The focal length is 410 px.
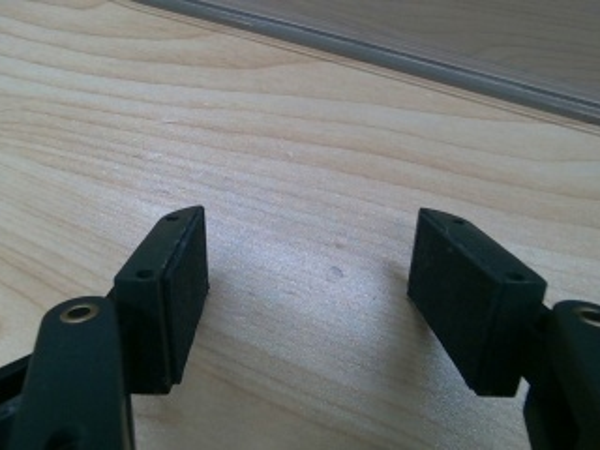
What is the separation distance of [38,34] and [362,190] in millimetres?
141

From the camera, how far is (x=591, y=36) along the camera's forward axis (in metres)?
0.163

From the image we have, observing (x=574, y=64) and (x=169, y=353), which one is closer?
(x=169, y=353)

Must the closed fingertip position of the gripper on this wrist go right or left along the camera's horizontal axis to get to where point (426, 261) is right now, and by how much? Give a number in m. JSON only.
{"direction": "right", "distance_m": 0.025}

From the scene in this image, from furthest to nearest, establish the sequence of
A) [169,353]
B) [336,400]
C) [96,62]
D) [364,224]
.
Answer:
[96,62] → [364,224] → [336,400] → [169,353]

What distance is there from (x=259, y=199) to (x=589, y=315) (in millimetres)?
84

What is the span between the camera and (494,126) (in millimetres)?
141

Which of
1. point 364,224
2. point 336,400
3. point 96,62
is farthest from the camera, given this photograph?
point 96,62

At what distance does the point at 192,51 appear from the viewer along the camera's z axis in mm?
152

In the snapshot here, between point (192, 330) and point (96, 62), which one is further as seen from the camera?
point (96, 62)

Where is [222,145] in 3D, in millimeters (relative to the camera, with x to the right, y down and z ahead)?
(-26, -26, 132)

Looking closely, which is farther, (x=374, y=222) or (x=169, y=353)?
(x=374, y=222)

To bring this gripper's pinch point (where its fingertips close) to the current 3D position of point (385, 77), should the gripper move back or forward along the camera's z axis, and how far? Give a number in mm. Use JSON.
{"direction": "forward", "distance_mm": 37}

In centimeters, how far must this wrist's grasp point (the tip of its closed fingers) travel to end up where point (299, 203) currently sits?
1.6

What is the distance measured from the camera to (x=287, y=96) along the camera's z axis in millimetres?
143

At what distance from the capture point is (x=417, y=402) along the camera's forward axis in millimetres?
97

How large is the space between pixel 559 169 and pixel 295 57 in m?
0.098

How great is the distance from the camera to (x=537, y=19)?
0.548 feet

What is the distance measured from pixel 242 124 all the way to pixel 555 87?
113 mm

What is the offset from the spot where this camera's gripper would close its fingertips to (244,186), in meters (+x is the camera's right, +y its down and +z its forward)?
(-0.019, -0.018, 0.012)

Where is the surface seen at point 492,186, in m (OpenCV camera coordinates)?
(0.059, -0.012, 0.129)

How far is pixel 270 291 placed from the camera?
0.357 feet

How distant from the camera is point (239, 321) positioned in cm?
10.4

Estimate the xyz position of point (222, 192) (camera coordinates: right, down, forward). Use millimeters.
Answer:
(-24, -10, 123)

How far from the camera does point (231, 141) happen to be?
13.3 centimetres

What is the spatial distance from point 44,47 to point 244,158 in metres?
0.096
